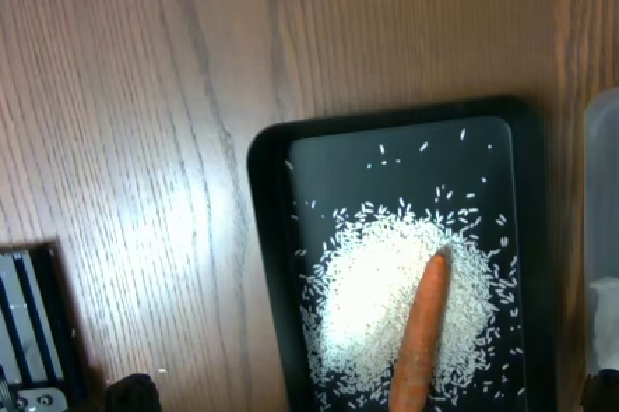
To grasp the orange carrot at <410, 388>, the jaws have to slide right.
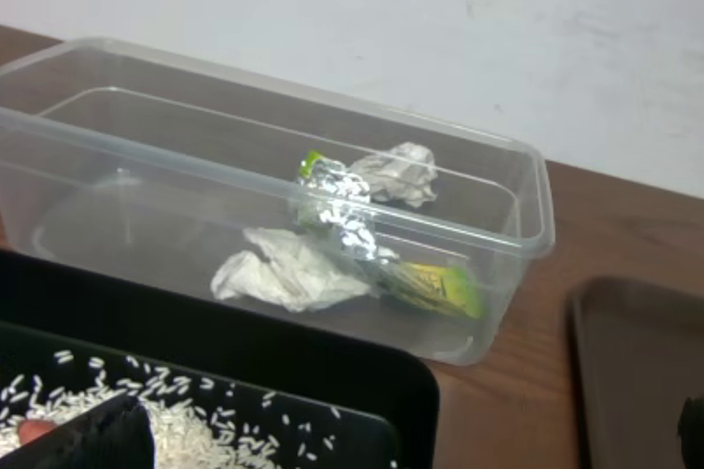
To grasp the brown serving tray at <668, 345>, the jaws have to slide right.
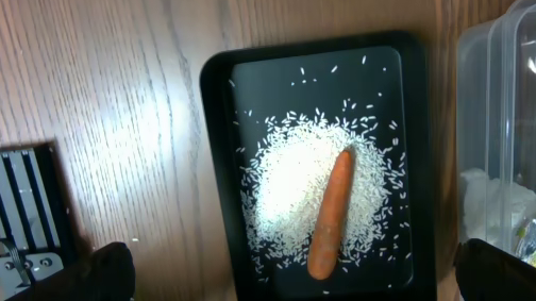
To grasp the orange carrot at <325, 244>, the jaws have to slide right.
